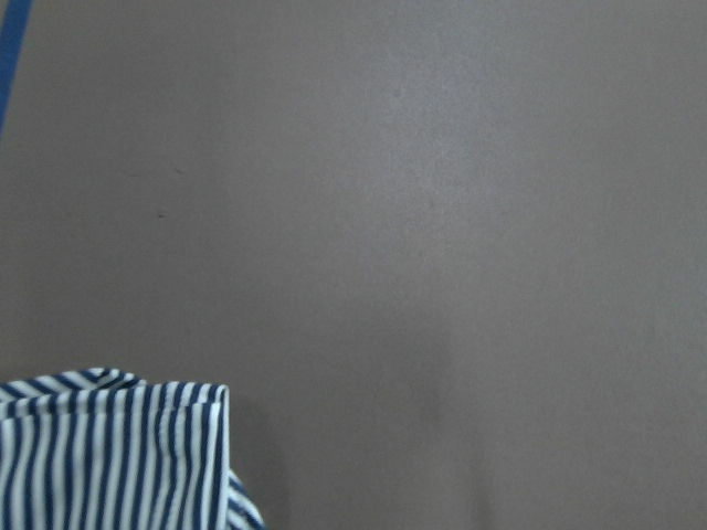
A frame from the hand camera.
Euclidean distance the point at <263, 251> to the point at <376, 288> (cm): 5.3
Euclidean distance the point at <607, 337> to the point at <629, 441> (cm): 4.6
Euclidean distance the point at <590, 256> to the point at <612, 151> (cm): 5.9
